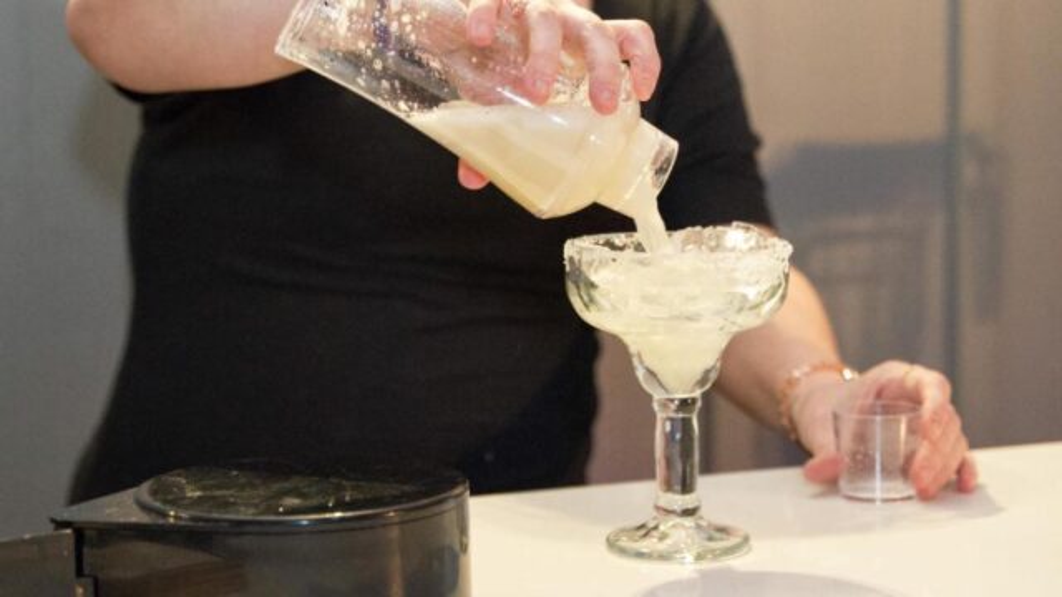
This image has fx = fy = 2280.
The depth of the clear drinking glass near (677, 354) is 1.14 m.
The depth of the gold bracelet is 1.41 m.
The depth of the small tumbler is 1.31 m.
